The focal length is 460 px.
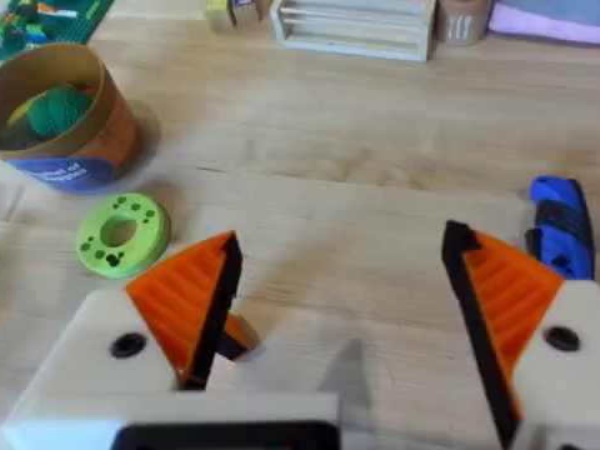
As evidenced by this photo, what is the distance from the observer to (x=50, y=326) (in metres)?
0.458

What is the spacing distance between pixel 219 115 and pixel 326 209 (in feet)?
0.605

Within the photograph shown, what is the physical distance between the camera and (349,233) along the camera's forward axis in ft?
1.461

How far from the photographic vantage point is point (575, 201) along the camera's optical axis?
0.382m

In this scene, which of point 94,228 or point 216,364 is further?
point 94,228

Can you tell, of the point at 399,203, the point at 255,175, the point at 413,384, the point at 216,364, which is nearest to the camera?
the point at 413,384

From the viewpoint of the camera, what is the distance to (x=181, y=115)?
1.813 ft

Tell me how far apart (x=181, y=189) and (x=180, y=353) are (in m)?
0.401

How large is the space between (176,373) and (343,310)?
311 millimetres

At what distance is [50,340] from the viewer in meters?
0.452

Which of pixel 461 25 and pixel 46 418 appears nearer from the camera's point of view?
pixel 46 418

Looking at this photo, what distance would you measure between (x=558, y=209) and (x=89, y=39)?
63.0 cm

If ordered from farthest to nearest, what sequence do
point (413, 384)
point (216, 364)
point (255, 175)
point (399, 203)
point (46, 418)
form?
1. point (255, 175)
2. point (399, 203)
3. point (216, 364)
4. point (413, 384)
5. point (46, 418)

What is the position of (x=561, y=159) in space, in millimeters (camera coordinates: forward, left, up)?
(440, -262, 66)

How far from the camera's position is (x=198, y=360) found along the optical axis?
12.4 centimetres

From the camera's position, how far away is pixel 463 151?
18.25 inches

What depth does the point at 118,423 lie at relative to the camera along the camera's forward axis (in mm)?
97

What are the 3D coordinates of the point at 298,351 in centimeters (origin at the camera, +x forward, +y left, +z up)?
(40.4, 0.1, -11.1)

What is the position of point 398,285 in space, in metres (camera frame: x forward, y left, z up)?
(0.414, -0.090, -0.055)

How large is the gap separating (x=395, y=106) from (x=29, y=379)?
453mm

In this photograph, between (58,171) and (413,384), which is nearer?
(413,384)

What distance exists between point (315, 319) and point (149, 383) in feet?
1.028

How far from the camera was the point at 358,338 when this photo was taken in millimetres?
400
